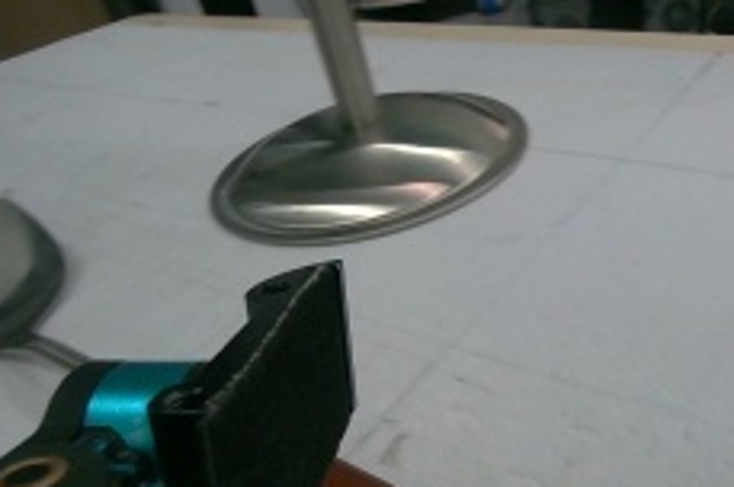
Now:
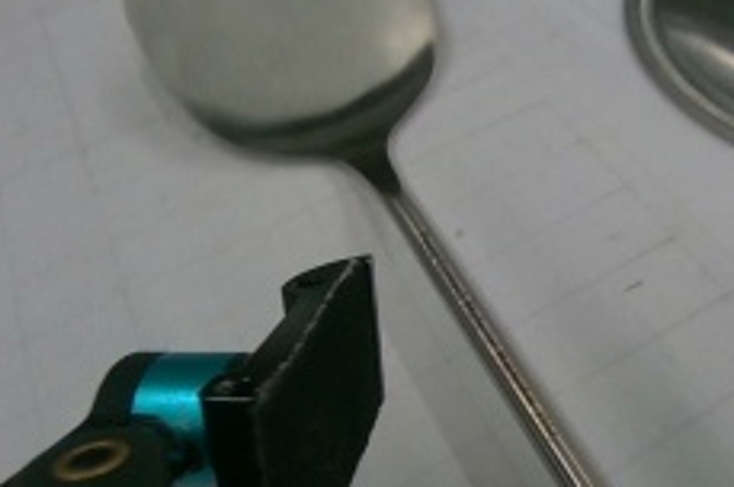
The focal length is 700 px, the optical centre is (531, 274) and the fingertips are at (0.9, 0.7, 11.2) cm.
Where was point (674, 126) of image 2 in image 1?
[253, 250]
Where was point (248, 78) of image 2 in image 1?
out of view
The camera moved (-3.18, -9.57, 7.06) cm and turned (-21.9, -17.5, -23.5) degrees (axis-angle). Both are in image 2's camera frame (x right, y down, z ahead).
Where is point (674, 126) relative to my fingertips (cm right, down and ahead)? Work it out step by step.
In image 1: (253, 250)
Lens distortion: small
Without the rotation = (253, 250) rotated by (21.9, 17.5, 23.5) degrees = (549, -93)
Parallax in y = -93 - 126 = -219 px
Pixels from centre = -93 - 274 = -367 px
Depth = (focal length * move down - pixels from centre * move ahead) / parallax = (700 * (-9.57) - (-367) * 7.06) / (-219) = (-6699 - (-2591.02)) / (-219) = -4107.98 / (-219) = 18.8 cm
Right of the camera = (x - centre x) * depth / focal length = (674 - 531) * 18.8 / 700 = 3.8 cm
Down from the camera = (y - centre y) * depth / focal length = (126 - 274) * 18.8 / 700 = -4.0 cm
Offset = (right, down, depth) - fingertips = (3.8, -4.0, 18.8) - (0.9, 0.7, 11.2) = (2.9, -4.7, 7.6) cm
Between the fingers? no
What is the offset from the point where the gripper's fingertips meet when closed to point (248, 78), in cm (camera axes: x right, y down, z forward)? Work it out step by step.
In image 1: out of view, so can't triangulate
Depth ~ 19.9 cm
Right of the camera = (x - centre x) * depth / focal length = (248 - 531) * 19.9 / 700 = -8.0 cm
Down from the camera = (y - centre y) * depth / focal length = (78 - 274) * 19.9 / 700 = -5.6 cm
Offset = (right, down, depth) - fingertips = (-8.0, -5.6, 19.9) - (0.9, 0.7, 11.2) = (-8.9, -6.3, 8.7) cm
Between the fingers? no
